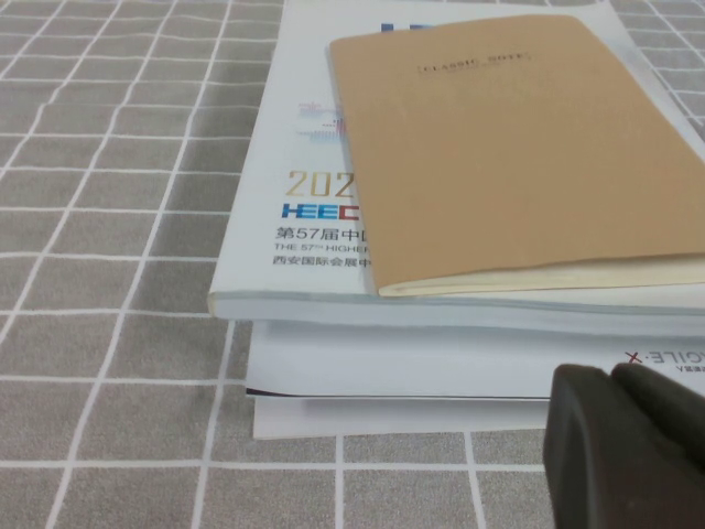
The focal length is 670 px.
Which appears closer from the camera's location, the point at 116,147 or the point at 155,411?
the point at 155,411

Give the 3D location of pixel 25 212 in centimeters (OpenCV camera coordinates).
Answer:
(-17.4, -3.1, 35.7)

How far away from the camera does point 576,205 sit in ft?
0.900

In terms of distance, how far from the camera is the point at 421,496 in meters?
0.235

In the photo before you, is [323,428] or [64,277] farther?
[64,277]

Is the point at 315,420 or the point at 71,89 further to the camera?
the point at 71,89

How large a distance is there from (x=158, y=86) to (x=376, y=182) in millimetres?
244

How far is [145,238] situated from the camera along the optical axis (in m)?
0.341

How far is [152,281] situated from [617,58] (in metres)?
0.280

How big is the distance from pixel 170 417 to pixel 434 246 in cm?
12.1

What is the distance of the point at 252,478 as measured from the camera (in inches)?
9.40

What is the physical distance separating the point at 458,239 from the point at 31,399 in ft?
0.585

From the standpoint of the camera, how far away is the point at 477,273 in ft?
0.808

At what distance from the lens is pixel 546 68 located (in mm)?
368

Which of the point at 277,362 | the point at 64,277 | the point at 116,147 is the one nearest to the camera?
the point at 277,362

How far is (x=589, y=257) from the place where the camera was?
0.249 meters

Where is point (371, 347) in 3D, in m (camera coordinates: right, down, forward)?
(0.006, 0.030, 0.260)

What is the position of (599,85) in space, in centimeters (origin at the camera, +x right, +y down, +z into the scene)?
(12.7, -9.7, 35.1)

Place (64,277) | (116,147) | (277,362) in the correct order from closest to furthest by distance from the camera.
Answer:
(277,362)
(64,277)
(116,147)

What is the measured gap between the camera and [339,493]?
23.5 centimetres

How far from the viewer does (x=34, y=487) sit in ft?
0.772

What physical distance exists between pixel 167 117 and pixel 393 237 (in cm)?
23.5
